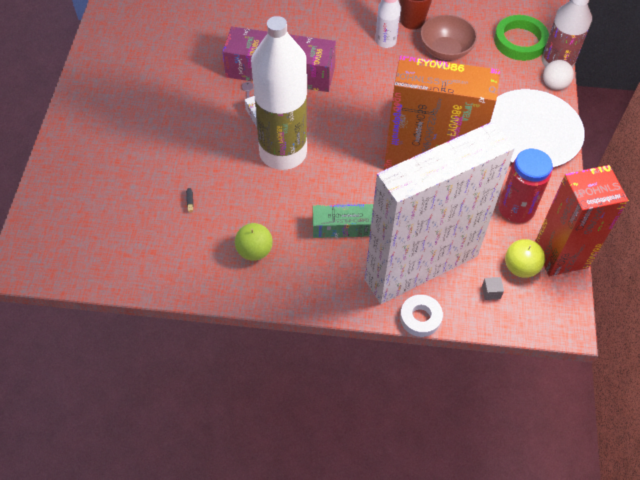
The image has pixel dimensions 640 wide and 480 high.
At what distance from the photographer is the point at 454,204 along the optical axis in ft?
3.800

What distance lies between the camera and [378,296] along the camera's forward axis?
1309mm

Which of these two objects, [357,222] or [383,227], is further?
[357,222]

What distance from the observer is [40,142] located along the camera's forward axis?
148.7cm

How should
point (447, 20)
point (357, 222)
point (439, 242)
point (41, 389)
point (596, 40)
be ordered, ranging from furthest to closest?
point (596, 40) > point (41, 389) > point (447, 20) > point (357, 222) > point (439, 242)

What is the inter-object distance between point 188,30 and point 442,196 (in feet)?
2.556

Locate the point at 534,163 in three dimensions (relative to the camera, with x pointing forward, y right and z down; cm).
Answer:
(129.9, 34.7, -12.4)

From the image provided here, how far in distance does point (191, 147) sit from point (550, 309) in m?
0.699

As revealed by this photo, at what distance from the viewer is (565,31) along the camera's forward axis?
150.4 centimetres

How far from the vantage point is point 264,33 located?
154.3 centimetres

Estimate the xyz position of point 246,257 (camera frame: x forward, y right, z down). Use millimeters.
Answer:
(1329, -122, 29)

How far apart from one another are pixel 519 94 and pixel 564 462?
3.505 ft

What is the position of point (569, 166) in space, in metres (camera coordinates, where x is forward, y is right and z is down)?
(1.468, 0.457, -0.135)

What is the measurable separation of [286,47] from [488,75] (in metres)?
0.326

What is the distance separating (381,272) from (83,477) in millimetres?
1230

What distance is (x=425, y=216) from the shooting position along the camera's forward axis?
1.141m

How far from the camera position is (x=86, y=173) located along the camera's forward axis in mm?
1451

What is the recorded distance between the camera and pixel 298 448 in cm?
212.2

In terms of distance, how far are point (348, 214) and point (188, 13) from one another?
620 mm

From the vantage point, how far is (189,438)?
2134 mm

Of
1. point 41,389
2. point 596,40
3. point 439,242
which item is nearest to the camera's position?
point 439,242

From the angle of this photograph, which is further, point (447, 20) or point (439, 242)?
point (447, 20)

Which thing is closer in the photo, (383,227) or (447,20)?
(383,227)
